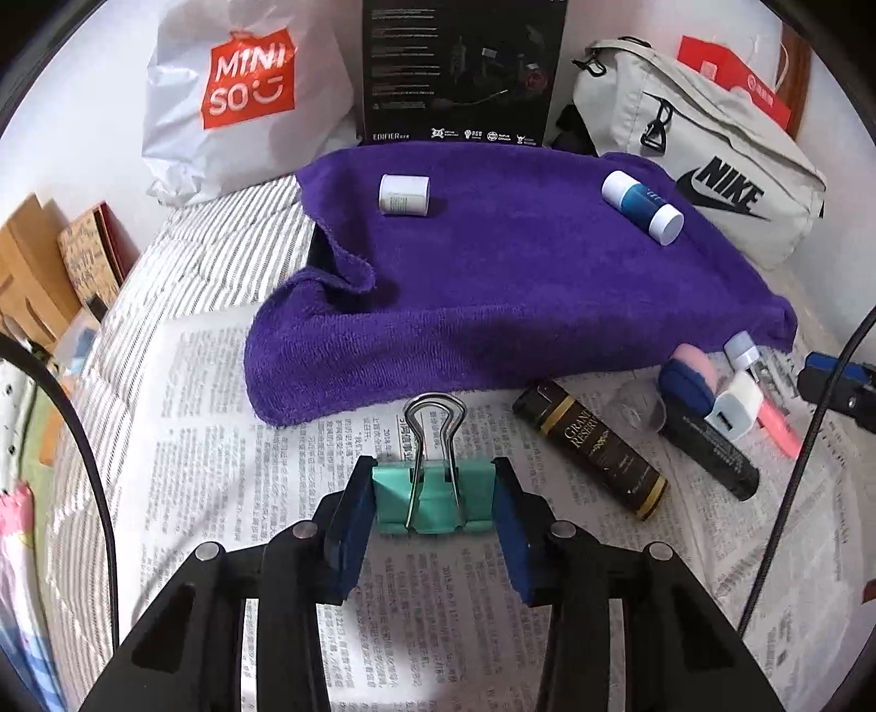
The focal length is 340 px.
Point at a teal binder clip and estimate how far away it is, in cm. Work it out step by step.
Pixel: (424, 495)
Opposite edges: (381, 463), (491, 462)
Size in the image = √((491 - 381)² + (463 - 462)²) = 110 px
Real size ≈ 3.7 cm
Depth = focal length · real size / size in the image = 340 · 3.7 / 110 = 11.4 cm
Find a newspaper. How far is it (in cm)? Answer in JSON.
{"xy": [433, 629], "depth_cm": 9.2}
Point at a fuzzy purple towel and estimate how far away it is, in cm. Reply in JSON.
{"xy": [521, 277], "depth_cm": 18.1}
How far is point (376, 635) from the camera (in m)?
0.090
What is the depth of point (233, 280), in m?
0.187
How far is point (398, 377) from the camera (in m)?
0.132
